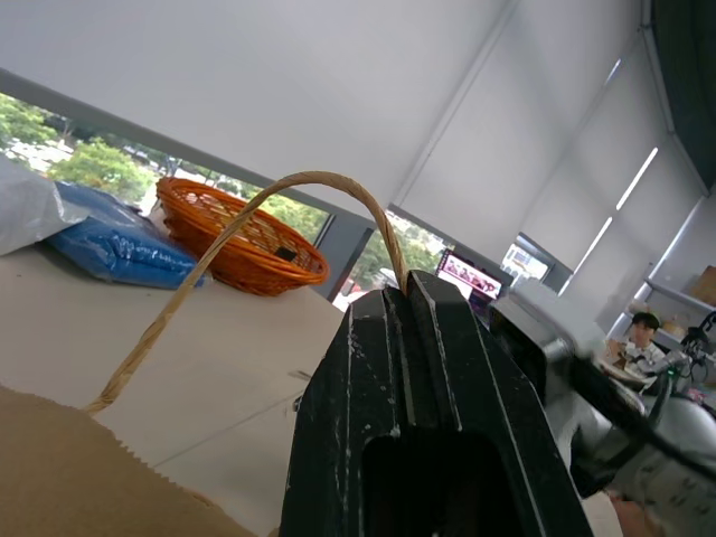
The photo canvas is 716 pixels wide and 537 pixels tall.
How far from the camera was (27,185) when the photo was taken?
0.367m

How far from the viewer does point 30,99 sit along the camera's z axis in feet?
2.001

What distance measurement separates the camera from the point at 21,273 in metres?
0.379

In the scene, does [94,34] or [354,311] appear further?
[94,34]

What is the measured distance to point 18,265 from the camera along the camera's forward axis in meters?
0.386

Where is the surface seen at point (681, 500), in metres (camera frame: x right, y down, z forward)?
(0.176, 0.128, 0.240)

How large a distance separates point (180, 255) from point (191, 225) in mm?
59

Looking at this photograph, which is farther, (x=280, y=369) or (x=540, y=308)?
(x=280, y=369)

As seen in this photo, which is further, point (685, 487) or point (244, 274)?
point (244, 274)

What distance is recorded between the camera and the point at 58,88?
0.634 metres

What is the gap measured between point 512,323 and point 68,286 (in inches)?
15.39

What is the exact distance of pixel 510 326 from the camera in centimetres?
18.7

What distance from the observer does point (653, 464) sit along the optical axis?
24.2cm

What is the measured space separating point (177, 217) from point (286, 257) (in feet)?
0.677

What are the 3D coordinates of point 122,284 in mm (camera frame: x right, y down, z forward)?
(-244, 17, 451)

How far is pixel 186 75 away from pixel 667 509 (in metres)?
0.852

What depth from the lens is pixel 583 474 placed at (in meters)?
0.249

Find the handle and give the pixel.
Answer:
[232,227]
